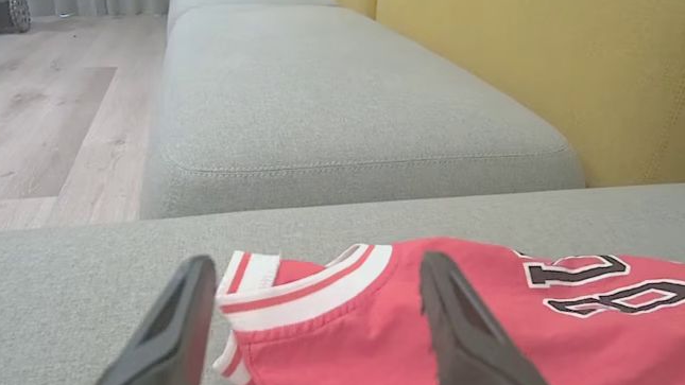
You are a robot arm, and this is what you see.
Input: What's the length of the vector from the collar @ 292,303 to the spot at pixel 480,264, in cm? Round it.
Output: 10 centimeters
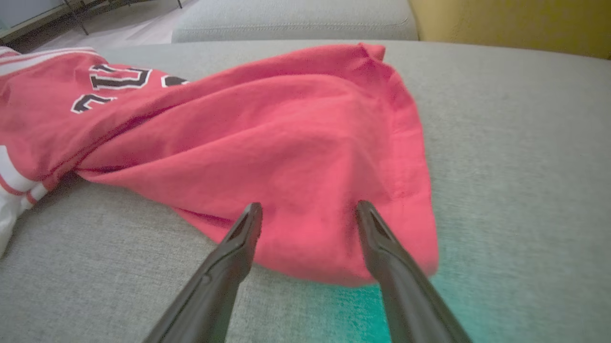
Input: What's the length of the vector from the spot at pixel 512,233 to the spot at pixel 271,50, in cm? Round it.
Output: 29 centimeters
